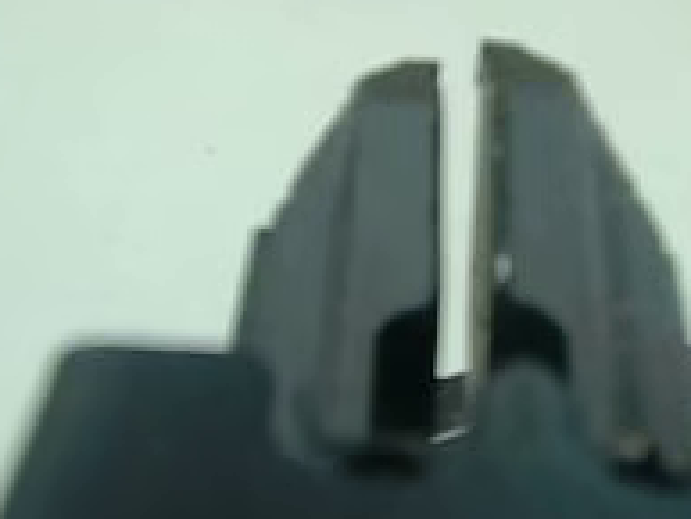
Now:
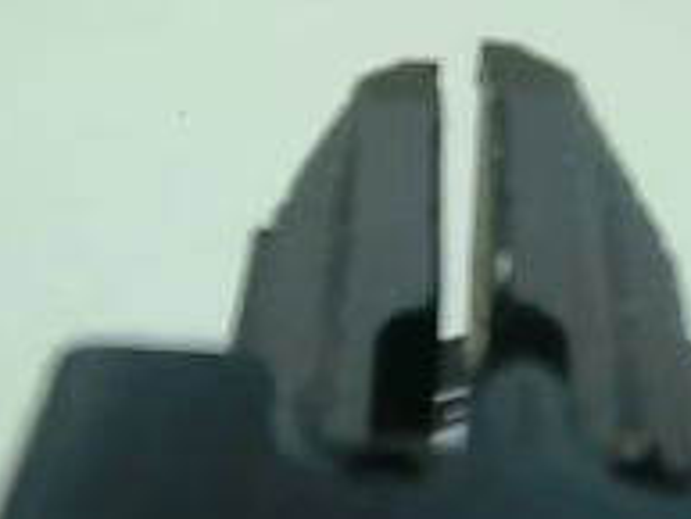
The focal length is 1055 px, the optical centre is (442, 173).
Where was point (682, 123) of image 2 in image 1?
out of view
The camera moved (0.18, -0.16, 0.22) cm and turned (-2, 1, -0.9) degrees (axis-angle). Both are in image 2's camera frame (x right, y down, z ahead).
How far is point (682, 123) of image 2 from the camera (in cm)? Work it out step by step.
Same point in image 1: out of view, so can't triangulate
Depth by eye: about 40.1 cm
